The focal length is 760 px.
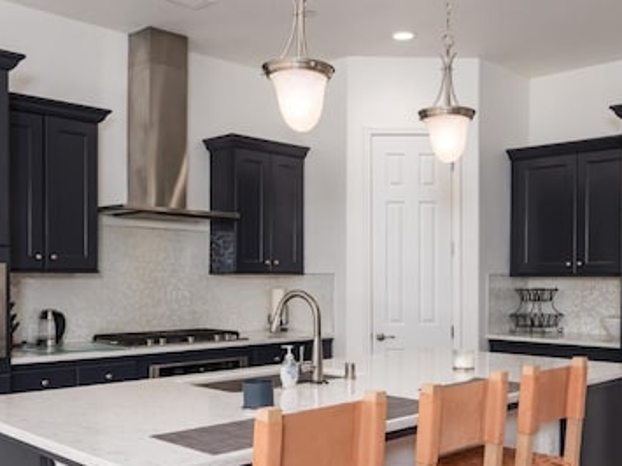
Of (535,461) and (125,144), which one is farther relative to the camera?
(125,144)

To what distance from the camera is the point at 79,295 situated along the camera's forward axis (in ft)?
15.8

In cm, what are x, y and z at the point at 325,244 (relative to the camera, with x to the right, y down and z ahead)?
(11, 9, 584)

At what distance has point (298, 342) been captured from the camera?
5.27 meters

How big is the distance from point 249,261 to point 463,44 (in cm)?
209

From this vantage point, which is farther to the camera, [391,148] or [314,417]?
[391,148]

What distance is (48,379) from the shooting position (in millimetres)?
4047

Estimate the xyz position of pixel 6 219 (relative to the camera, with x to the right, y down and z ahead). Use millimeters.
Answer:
(-1529, -61, 3894)

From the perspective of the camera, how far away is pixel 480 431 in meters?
2.28

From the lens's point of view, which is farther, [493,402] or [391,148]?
[391,148]

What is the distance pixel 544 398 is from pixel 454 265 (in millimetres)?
3015

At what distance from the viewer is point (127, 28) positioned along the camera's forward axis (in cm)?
501

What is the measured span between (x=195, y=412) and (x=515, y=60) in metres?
4.23

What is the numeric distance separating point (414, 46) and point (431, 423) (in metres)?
3.77

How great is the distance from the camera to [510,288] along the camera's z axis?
5891 mm

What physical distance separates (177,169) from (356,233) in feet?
4.50

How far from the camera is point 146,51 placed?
4968mm

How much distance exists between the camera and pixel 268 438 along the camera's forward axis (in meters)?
1.64

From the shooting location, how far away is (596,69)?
19.0ft

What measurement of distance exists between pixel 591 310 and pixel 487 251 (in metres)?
0.92

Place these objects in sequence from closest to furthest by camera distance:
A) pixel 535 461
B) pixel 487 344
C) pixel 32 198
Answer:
1. pixel 535 461
2. pixel 32 198
3. pixel 487 344

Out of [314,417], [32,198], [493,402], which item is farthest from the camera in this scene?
[32,198]

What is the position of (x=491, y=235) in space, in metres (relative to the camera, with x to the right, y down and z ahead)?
(1.34, 0.02, 5.65)
